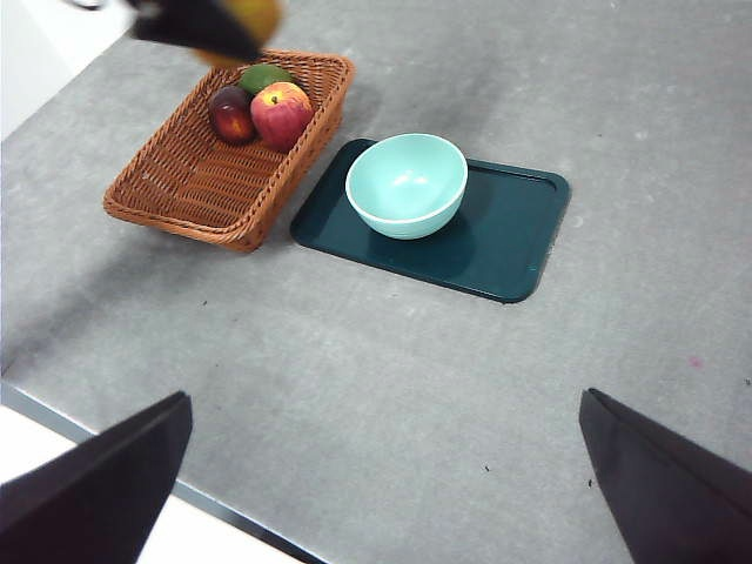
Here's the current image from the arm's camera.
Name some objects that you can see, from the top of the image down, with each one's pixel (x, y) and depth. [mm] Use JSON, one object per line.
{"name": "green avocado", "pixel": [257, 76], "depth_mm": 643}
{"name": "brown wicker basket", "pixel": [189, 182], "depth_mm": 644}
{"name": "light green bowl", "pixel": [403, 186], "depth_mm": 564}
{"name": "dark green tray", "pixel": [497, 244], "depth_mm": 520}

